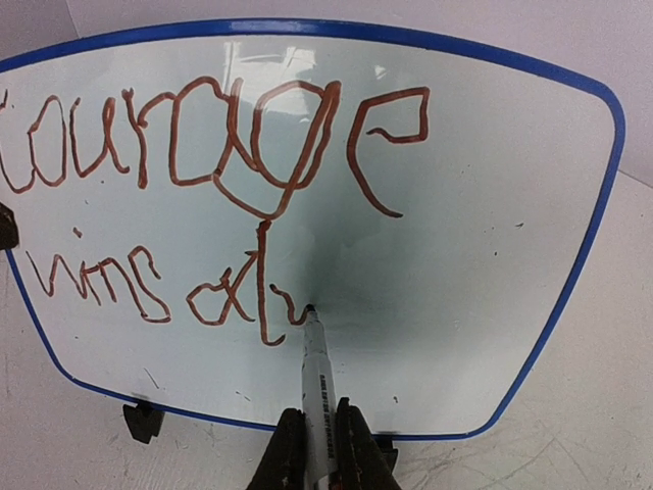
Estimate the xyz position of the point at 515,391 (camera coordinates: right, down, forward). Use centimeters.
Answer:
(11.5, 8.5, 17.2)

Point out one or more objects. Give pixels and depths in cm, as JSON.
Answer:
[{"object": "marker", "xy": [314, 381], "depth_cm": 10.4}]

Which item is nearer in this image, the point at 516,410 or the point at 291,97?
the point at 291,97

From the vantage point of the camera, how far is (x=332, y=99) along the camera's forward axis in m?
0.109

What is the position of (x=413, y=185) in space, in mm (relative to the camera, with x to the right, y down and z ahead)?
(34, -22, 121)

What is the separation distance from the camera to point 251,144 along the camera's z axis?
0.389 ft

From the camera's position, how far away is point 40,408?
0.667ft

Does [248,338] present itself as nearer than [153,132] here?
No

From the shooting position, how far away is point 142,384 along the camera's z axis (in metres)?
0.190

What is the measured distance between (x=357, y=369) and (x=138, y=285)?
11.5 cm

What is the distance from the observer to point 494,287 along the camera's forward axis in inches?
5.49

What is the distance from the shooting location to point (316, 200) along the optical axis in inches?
5.01

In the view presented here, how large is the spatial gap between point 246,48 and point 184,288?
104 mm

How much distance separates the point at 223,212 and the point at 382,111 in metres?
0.069

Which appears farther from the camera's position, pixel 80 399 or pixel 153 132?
pixel 80 399

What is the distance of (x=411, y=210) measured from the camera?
4.97 inches

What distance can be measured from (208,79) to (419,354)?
5.88 inches

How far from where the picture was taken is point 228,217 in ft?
0.436
